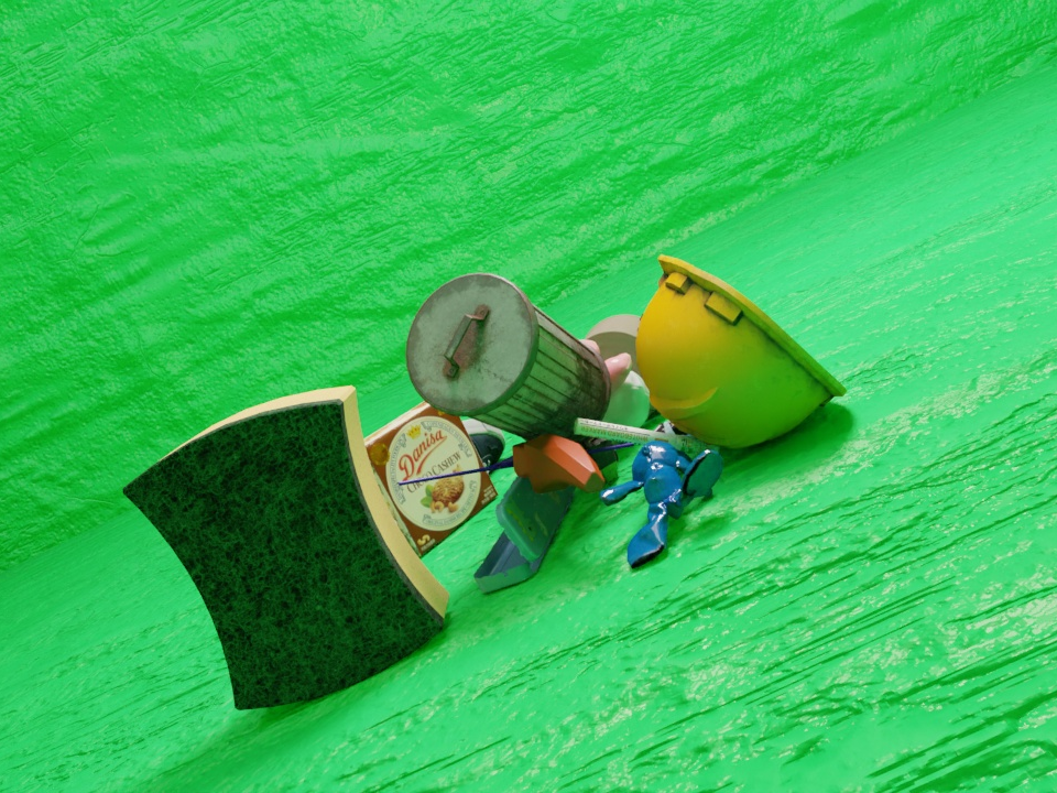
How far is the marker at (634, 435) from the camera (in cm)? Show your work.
Edge pixels: (574, 426), (710, 447)
Real size across the view ≈ 13.4 cm
Apparent size = √((710 − 574)² + (447 − 426)²) = 138 px
Focal length ≈ 1010 px
Depth = focal length × real size ÷ apparent size = 1010 × 13.4 ÷ 138 = 98.1 cm
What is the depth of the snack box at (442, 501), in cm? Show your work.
Edge pixels: (399, 416), (461, 524)
Real size across the view ≈ 14.8 cm
Apparent size = √((461 − 399)² + (524 − 416)²) = 125 px
Depth = focal length × real size ÷ apparent size = 1010 × 14.8 ÷ 125 = 119.6 cm
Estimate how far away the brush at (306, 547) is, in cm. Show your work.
Edge pixels: (228, 417), (360, 681)
Real size across the view ≈ 25.9 cm
Apparent size = √((360 − 228)² + (681 − 417)²) = 295 px
Depth = focal length × real size ÷ apparent size = 1010 × 25.9 ÷ 295 = 88.7 cm
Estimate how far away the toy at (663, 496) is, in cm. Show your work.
Edge pixels: (721, 456), (627, 560)
Real size across the view ≈ 12.4 cm
Apparent size = √((721 − 627)² + (560 − 456)²) = 140 px
Depth = focal length × real size ÷ apparent size = 1010 × 12.4 ÷ 140 = 89.5 cm
